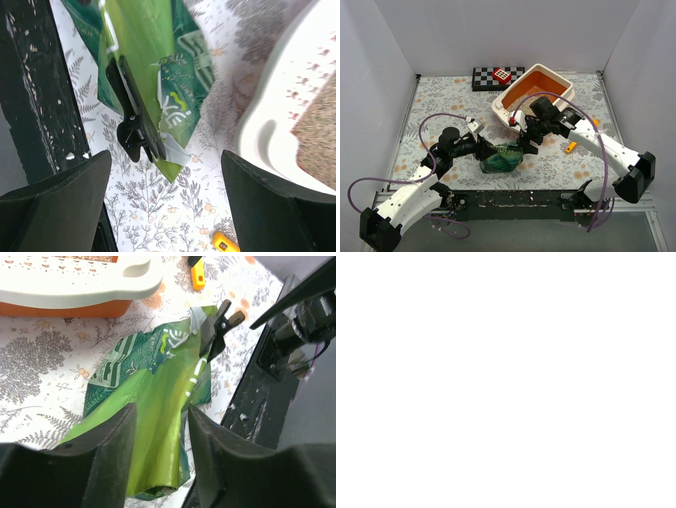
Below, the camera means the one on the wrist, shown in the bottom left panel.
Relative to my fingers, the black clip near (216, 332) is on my right.
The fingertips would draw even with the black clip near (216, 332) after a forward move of 9.1 centimetres.
